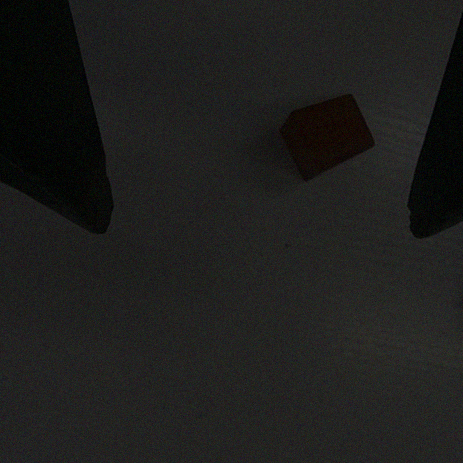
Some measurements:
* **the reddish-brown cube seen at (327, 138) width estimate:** 2.9 centimetres
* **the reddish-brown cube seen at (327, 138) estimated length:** 4.2 centimetres
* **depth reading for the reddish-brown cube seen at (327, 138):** 23.7 centimetres
